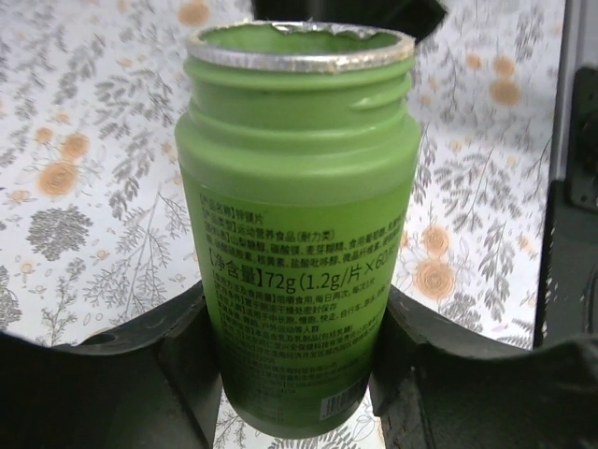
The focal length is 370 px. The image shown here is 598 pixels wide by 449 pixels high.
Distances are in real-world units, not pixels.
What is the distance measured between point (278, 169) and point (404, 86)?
1.05 inches

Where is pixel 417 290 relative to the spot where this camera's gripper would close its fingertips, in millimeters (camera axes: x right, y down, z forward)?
(121, 45, 222)

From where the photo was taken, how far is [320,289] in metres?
0.073

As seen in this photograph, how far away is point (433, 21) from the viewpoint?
167 mm

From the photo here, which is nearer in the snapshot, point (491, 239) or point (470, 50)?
point (491, 239)

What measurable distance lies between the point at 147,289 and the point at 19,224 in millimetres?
152

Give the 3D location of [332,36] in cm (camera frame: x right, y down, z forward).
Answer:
(0.7, -4.2, 8.0)

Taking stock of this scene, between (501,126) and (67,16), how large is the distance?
1.812 ft

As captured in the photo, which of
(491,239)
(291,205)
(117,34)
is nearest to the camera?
(291,205)

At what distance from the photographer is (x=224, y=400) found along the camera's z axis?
13.10 inches

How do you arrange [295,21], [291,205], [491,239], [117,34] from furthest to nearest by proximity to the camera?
[117,34] > [491,239] > [295,21] > [291,205]

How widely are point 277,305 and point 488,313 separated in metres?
0.359

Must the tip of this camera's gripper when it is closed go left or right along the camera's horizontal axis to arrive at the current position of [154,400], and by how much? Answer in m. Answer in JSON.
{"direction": "left", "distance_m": 0.026}

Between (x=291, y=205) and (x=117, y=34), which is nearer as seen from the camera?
(x=291, y=205)

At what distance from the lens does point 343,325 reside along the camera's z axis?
0.081 meters

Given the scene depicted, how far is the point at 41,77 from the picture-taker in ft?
1.387

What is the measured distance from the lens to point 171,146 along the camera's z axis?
1.329 feet

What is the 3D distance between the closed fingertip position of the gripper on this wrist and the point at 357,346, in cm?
6.2

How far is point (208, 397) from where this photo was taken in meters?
0.108

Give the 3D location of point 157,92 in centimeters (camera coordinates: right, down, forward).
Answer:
(-16.8, -15.9, 42.4)

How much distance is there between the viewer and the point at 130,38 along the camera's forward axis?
44.6 centimetres

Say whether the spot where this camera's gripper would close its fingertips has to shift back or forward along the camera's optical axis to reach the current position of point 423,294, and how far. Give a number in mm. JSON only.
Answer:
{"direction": "forward", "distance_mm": 221}

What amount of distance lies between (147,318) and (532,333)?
0.395 m

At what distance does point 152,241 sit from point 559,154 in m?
0.473

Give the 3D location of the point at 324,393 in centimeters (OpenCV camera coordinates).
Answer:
(0.6, 4.3, 9.5)

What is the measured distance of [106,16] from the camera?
454mm

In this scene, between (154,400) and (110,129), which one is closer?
(154,400)
